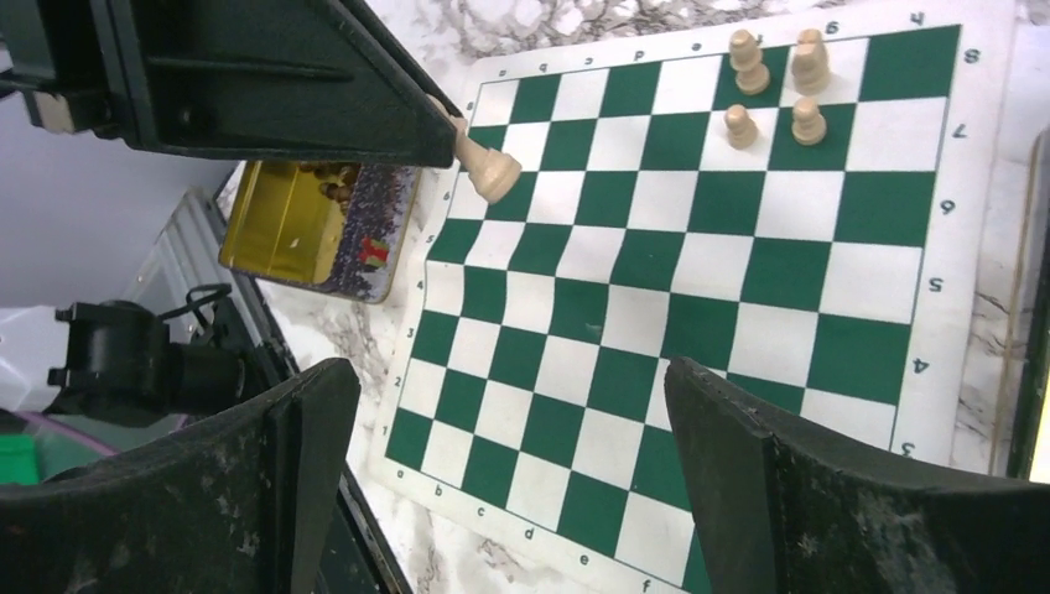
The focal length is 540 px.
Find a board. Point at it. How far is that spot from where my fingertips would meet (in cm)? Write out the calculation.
Where the fingertips would meet: at (508, 368), depth ≈ 14.9 cm
Board: at (695, 322), depth ≈ 29.1 cm
Forward = object depth − fingertip depth = 29.1 − 14.9 = 14.2 cm
Right of the fingertips ≈ 9.6 cm
Down from the fingertips ≈ -0.7 cm
Total distance = √(forward² + right² + down²) = √(14.2² + 9.6² + (-0.7)²) = 17.2 cm
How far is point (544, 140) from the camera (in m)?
0.374
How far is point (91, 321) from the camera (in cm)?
39.0
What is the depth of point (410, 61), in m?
0.169
